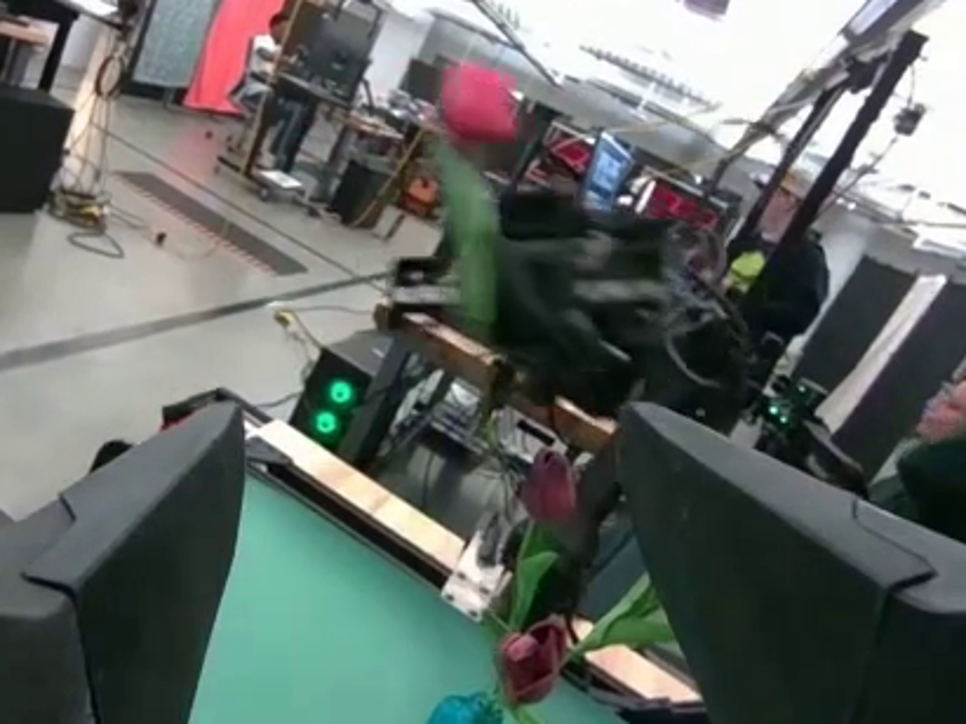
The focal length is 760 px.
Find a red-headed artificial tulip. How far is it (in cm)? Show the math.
Pixel: (532, 652)
Edge pixels: (499, 671), (565, 654)
Size in pixels = √((565 − 499)² + (671 − 654)²) = 68 px
True size ≈ 3.6 cm
Depth = focal length × true size / size in pixels = 760 × 3.6 / 68 = 40.2 cm
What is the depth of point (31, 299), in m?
3.081
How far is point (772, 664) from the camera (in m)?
0.073
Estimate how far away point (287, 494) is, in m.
0.925
